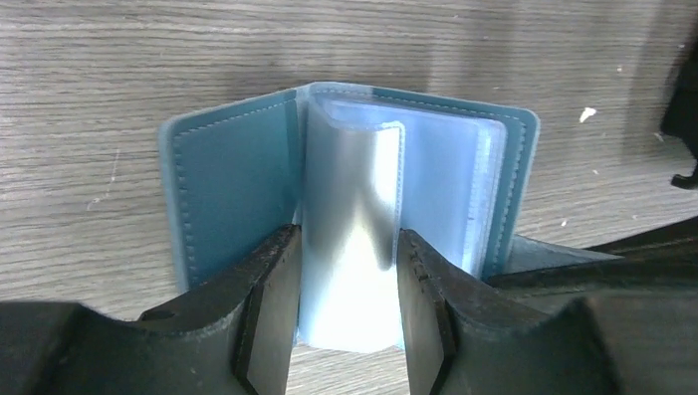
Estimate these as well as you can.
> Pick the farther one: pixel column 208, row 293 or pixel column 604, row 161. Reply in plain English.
Pixel column 604, row 161.
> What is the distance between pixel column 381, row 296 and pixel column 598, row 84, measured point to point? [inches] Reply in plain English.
They're about 6.3 in apart.
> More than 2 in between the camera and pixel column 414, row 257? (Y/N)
Y
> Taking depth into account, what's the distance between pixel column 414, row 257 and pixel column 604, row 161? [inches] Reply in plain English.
Looks like 7.0 in.
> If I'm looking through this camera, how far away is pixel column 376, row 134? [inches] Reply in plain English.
Roughly 5.0 in from the viewpoint.
